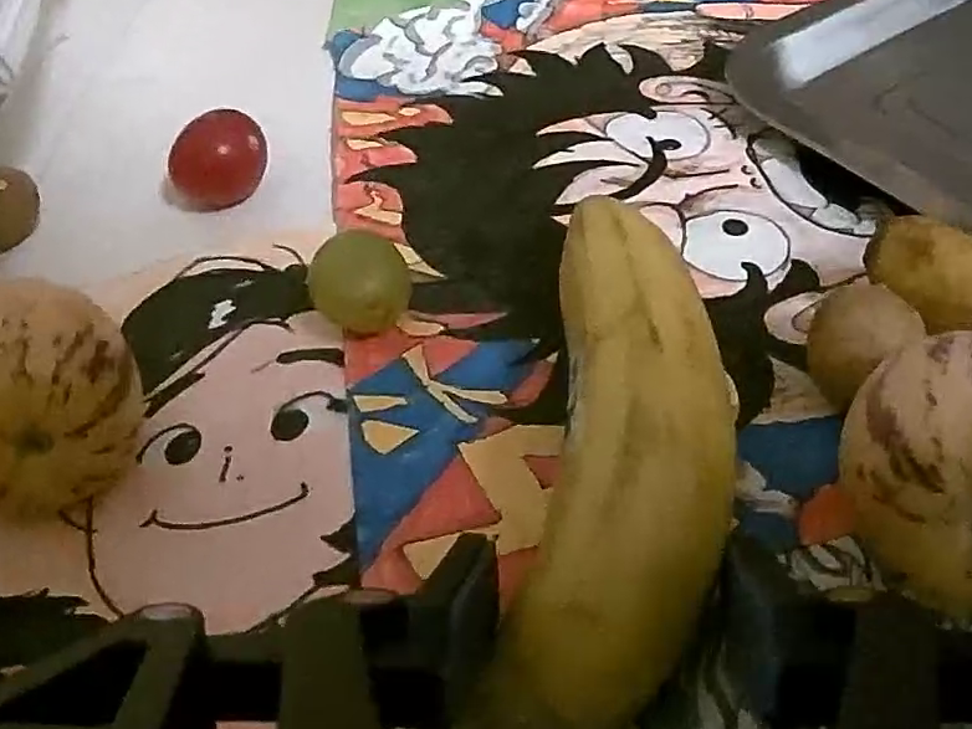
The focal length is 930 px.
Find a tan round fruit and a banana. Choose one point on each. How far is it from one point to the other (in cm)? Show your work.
Tan round fruit: pixel (29, 383), depth: about 16.4 cm
Banana: pixel (637, 517), depth: about 14.6 cm
Offset across the image: about 12.5 cm
Depth offset = 16.4 - 14.6 = 1.8 cm
Straight-line distance = sqrt(offset across the image^2 + depth offset^2) = sqrt(12.5^2 + 1.8^2) = 12.6 cm
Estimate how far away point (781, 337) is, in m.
0.219
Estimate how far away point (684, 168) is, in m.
0.268
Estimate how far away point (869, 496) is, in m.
0.149
